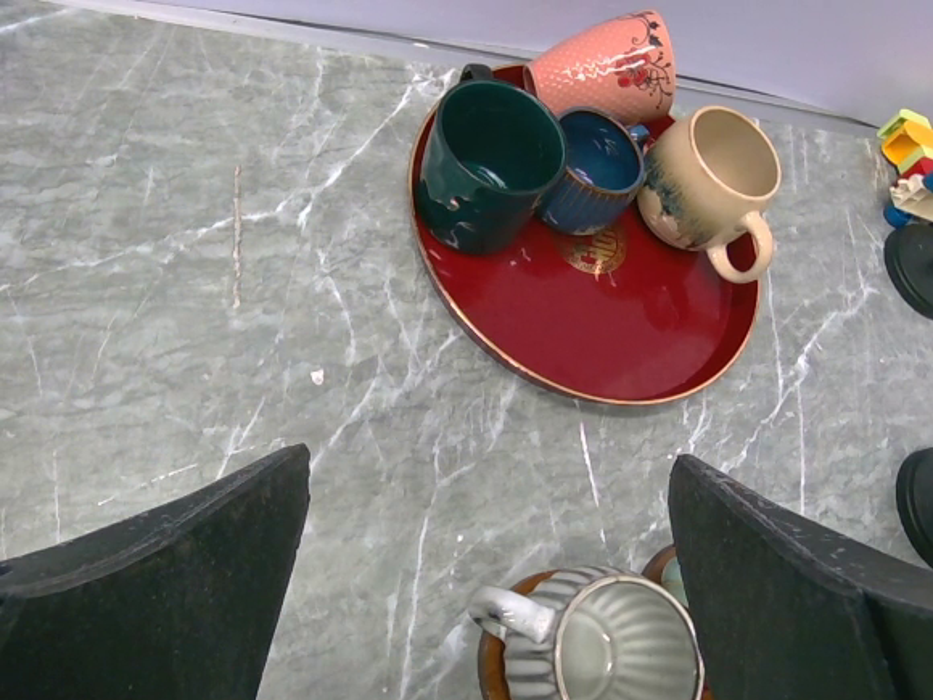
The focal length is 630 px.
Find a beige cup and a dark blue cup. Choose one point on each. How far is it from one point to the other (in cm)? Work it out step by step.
Beige cup: at (719, 145), depth ≈ 50.2 cm
Dark blue cup: at (591, 129), depth ≈ 47.7 cm
Gap across the image ≈ 10.6 cm
Depth gap = 50.2 - 47.7 = 2.5 cm
Total distance = √(gap across the image² + depth gap²) = √(10.6² + 2.5²) = 10.9 cm
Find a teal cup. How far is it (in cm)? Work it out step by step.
Location: (494, 148)
Edge pixels: (431, 231), (532, 97)
Size in the image = √((532 - 431)² + (231 - 97)²) = 168 px
Real size ≈ 11.2 cm
Distance from the camera = focal length × real size / size in the image = 630 × 11.2 / 168 = 42.0 cm
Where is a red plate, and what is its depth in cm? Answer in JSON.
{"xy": [616, 317], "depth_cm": 49.0}
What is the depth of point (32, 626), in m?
0.065
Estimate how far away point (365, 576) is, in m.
0.368
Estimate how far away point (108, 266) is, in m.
0.373
